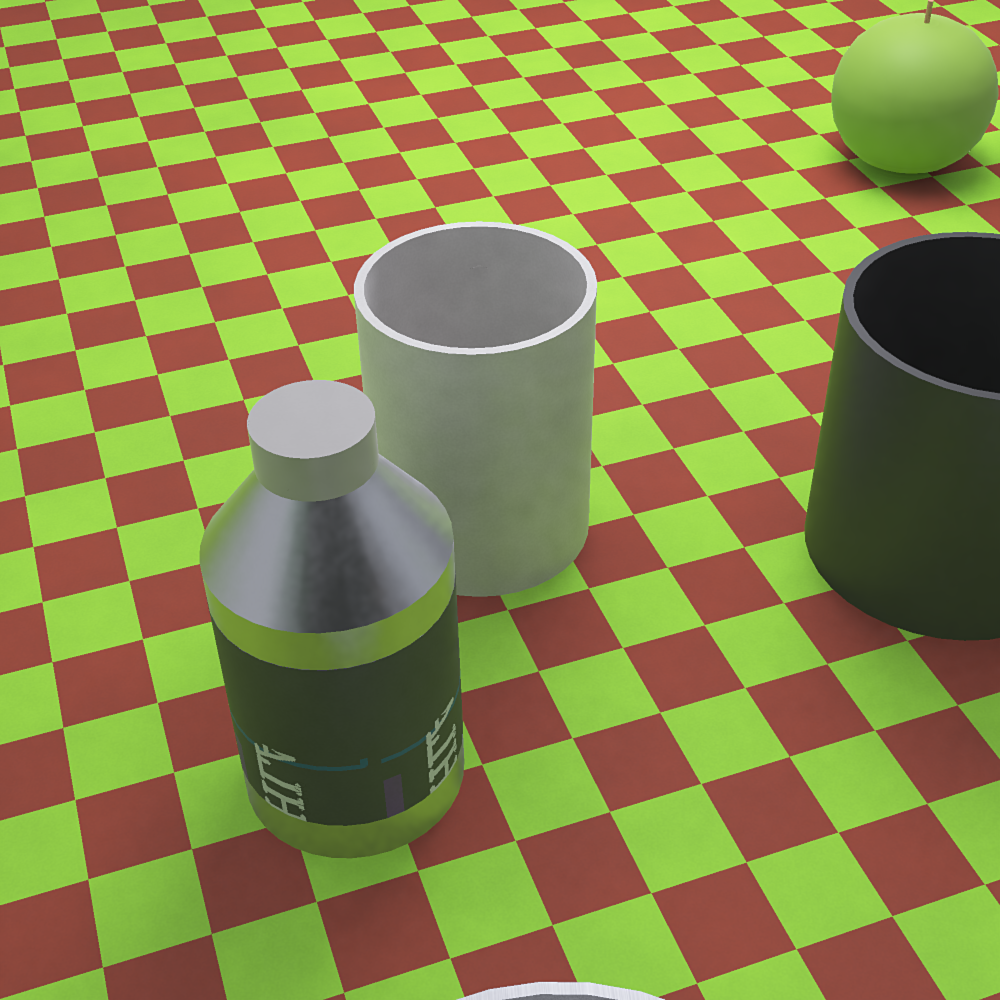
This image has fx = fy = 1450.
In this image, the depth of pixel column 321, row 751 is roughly 371 mm.
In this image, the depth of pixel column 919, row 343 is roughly 489 mm.
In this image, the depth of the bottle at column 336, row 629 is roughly 342 mm.
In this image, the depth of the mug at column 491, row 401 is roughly 425 mm.
